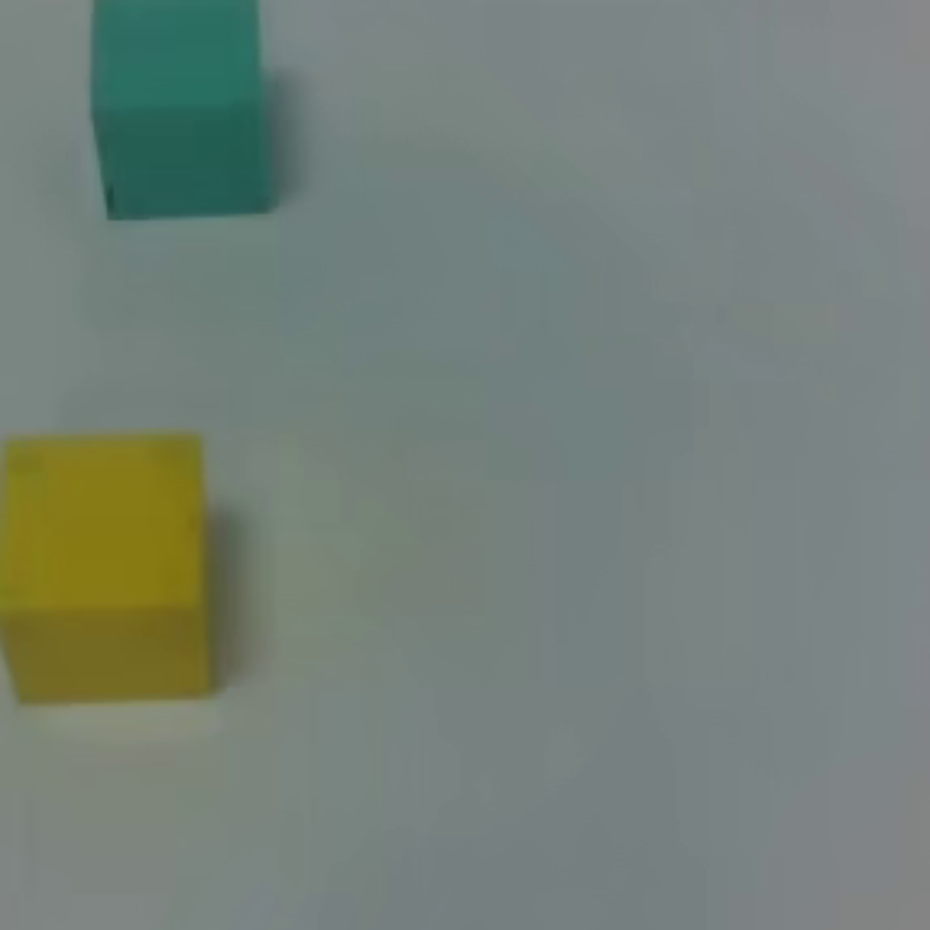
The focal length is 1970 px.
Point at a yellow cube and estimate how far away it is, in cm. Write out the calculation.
Pixel: (102, 516)
Endpoints: (97, 440), (103, 702)
Size in the image = sqrt((103 - 97)^2 + (702 - 440)^2) = 262 px
Physical size: about 5.2 cm
Distance from the camera = focal length * physical size / size in the image = 1970 * 5.2 / 262 = 39.1 cm
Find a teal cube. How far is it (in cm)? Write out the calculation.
Pixel: (173, 46)
Endpoints: (91, 106), (263, 96)
Size in the image = sqrt((263 - 91)^2 + (106 - 96)^2) = 172 px
Physical size: about 3.7 cm
Distance from the camera = focal length * physical size / size in the image = 1970 * 3.7 / 172 = 42.4 cm
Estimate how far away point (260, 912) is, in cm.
36.4
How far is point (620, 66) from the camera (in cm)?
50.2
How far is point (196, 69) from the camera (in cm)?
43.5
